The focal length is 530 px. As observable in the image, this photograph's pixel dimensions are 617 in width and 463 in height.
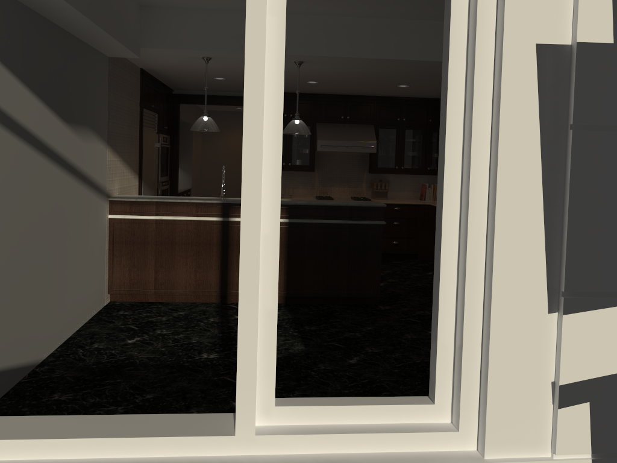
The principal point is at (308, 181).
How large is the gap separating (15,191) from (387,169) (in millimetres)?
6104

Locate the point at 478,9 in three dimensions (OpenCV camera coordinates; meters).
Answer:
(0.54, -0.55, 1.71)

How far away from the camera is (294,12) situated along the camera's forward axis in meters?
5.33

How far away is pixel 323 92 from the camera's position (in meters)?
8.35

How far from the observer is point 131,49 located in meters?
4.96

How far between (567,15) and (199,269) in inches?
178

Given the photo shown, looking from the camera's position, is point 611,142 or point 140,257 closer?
point 611,142

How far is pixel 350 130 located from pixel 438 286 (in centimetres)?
675

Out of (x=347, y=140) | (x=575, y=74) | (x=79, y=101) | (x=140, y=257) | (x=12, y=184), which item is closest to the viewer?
(x=575, y=74)

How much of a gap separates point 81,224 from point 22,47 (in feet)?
5.63

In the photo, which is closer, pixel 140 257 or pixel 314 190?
pixel 140 257

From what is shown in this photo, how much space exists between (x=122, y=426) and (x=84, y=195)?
3320 mm

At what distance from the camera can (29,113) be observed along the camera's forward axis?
3.59 m

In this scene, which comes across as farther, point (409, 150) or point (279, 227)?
point (409, 150)

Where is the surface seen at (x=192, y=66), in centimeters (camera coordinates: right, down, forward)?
(-136, -135, 625)

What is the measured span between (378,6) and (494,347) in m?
3.96

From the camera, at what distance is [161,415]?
1.82 m

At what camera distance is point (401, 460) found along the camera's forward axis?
1.70m

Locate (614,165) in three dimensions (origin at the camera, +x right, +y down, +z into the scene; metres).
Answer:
(0.98, -0.05, 1.70)

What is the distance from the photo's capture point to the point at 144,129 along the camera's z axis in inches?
272

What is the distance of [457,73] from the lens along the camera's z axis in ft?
5.83

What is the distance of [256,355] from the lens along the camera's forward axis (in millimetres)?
1692

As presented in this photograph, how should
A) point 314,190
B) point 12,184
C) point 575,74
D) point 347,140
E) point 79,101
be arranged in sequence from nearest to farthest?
point 575,74 → point 12,184 → point 79,101 → point 347,140 → point 314,190
